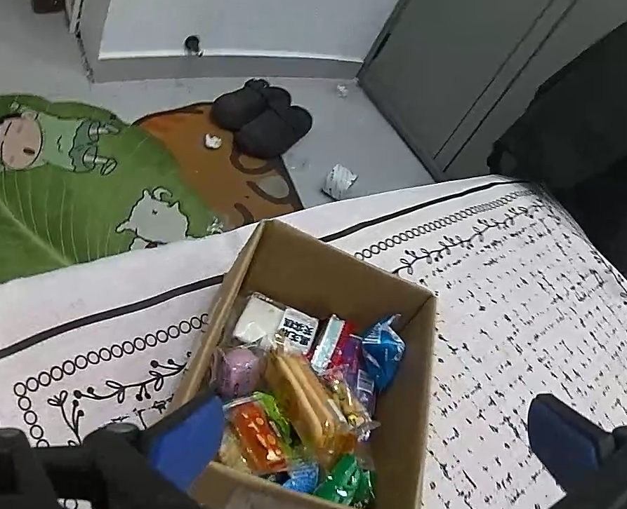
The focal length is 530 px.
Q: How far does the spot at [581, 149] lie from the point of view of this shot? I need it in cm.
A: 65.7
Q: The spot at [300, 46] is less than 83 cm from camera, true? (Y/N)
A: N
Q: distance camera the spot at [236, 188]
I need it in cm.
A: 116.4
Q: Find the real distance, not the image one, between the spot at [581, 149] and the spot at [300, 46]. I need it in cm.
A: 105.8
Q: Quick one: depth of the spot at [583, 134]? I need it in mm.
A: 654
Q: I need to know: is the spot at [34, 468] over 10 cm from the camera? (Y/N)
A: N
